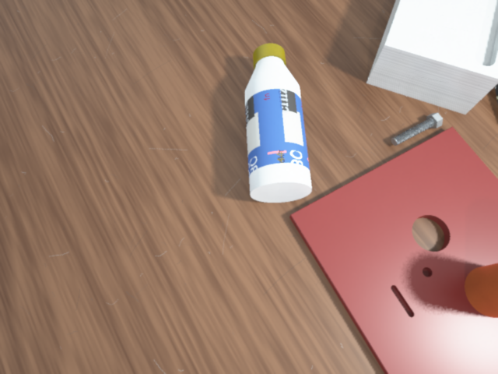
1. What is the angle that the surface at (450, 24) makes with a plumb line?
90 degrees.
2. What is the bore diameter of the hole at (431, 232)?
30 millimetres.
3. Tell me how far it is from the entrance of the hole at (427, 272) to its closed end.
6 millimetres.
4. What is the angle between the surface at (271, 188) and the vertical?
0 degrees.
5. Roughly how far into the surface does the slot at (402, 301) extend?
5 millimetres.
